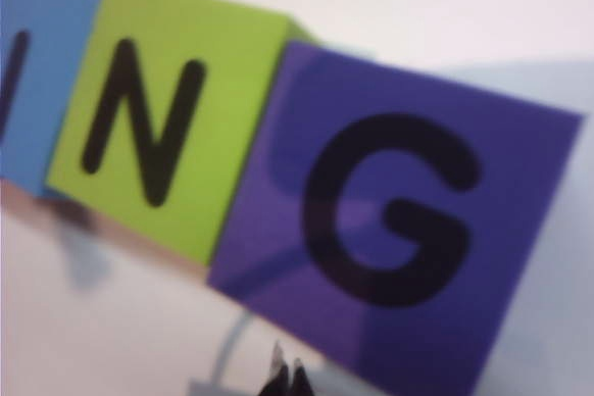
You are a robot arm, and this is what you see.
the blue block at <48, 14> height off gripper centerline, wrist view - up 6.0cm
the purple end block at <393, 198> height off gripper centerline, wrist view - up 4.2cm
sideways alignment to the purple end block at <393, 198> - right 1.9cm
the blue block at <48, 14> lateral offset from jaws - left 6.1cm
jaw tips to the blue block at <48, 14> forward along the gripper's pointing direction - 5.5cm
